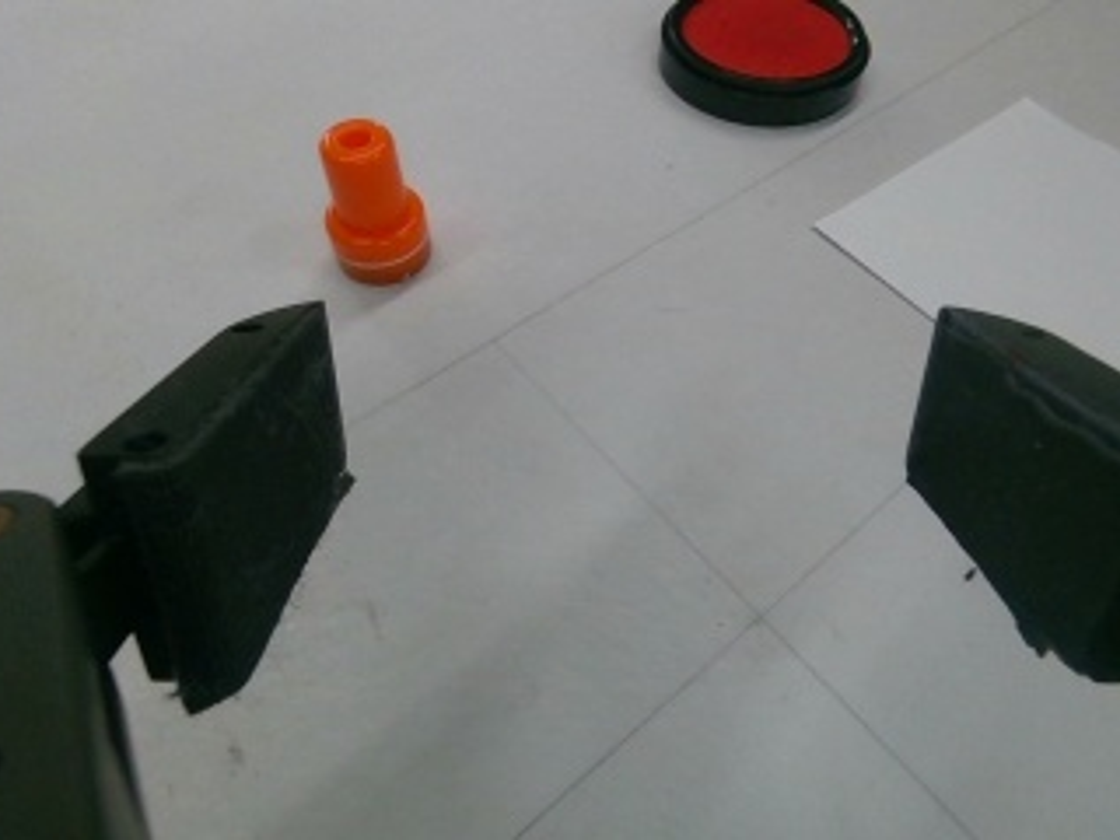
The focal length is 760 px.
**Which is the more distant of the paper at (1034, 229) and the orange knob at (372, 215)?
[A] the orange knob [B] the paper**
[B]

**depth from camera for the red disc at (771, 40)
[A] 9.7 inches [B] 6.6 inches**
[A]

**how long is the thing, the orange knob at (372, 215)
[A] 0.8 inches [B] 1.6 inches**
[B]

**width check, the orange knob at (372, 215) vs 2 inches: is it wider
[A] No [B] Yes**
[A]

